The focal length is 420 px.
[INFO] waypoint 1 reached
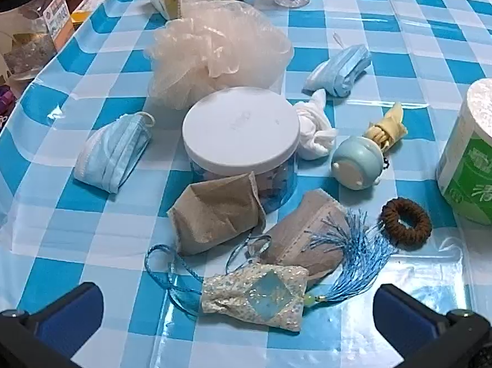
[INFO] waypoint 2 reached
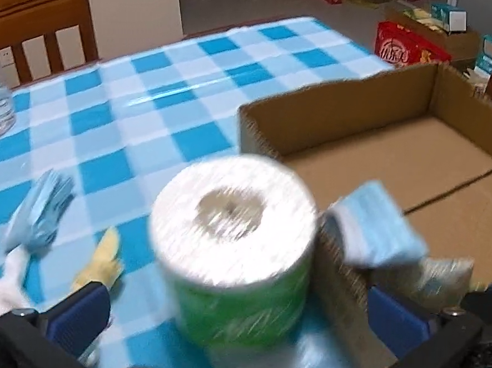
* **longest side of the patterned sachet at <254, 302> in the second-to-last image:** 8 cm
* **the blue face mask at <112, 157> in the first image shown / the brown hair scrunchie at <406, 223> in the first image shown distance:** 28 cm
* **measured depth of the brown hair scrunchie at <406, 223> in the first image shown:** 36 cm
